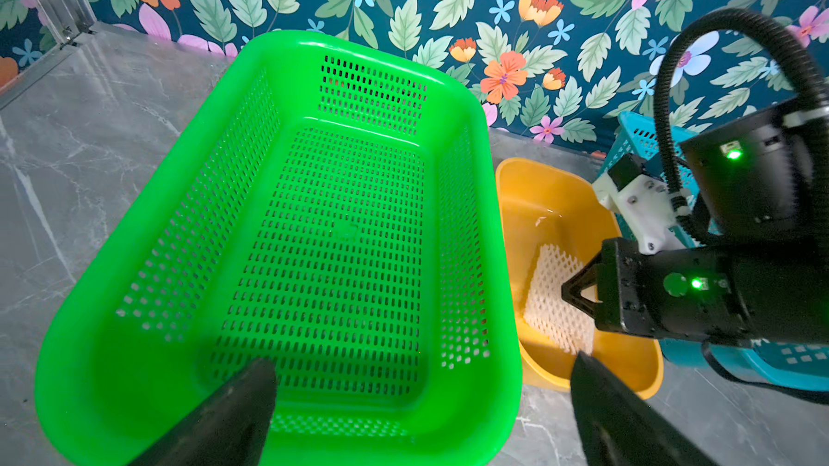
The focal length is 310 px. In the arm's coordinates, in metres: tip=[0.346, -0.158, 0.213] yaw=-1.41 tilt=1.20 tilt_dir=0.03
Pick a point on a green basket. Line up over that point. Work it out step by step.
Green basket: pixel (303, 244)
Going straight down, the gripper lands at: (364, 426)
Offset right in the image ≈ -0.070 m
Offset up in the image ≈ 0.146 m
Image right, in the arm's axes = (cos(yaw), sin(yaw)) = (cos(-1.41), sin(-1.41)) = (0.160, -0.987)
Image up, in the arm's axes = (-sin(yaw), cos(yaw)) = (0.987, 0.160)
Move = offset right × image right + offset up × image up = -0.070 × (0.160, -0.987) + 0.146 × (0.987, 0.160) = (0.133, 0.092) m
Target = tip + move = (0.346, -0.158) + (0.133, 0.092) = (0.479, -0.066) m
Distance to move = √(0.133² + 0.092²) = 0.162 m
Lined up before the move (within 0.02 m)? 0.162 ≥ 0.02, so no
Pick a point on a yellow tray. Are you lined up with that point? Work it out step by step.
Yellow tray: pixel (550, 209)
Going straight down, the gripper lands at: (364, 426)
Offset right in the image ≈ 0.243 m
Offset up in the image ≈ 0.254 m
Image right, in the arm's axes = (cos(yaw), sin(yaw)) = (cos(-1.41), sin(-1.41)) = (0.160, -0.987)
Image up, in the arm's axes = (-sin(yaw), cos(yaw)) = (0.987, 0.160)
Move = offset right × image right + offset up × image up = 0.243 × (0.160, -0.987) + 0.254 × (0.987, 0.160) = (0.290, -0.199) m
Target = tip + move = (0.346, -0.158) + (0.290, -0.199) = (0.636, -0.357) m
Distance to move = √(0.290² + (-0.199)²) = 0.352 m
Lined up (within 0.02 m)? 0.352 ≥ 0.02, so no
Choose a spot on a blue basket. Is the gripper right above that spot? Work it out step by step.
Blue basket: pixel (760, 361)
Going straight down, the gripper lands at: (364, 426)
Offset right in the image ≈ 0.337 m
Offset up in the image ≈ 0.050 m
Image right, in the arm's axes = (cos(yaw), sin(yaw)) = (cos(-1.41), sin(-1.41)) = (0.160, -0.987)
Image up, in the arm's axes = (-sin(yaw), cos(yaw)) = (0.987, 0.160)
Move = offset right × image right + offset up × image up = 0.337 × (0.160, -0.987) + 0.050 × (0.987, 0.160) = (0.103, -0.325) m
Target = tip + move = (0.346, -0.158) + (0.103, -0.325) = (0.449, -0.483) m
Distance to move = √(0.103² + (-0.325)²) = 0.341 m
Lined up (within 0.02 m)? 0.341 ≥ 0.02, so no
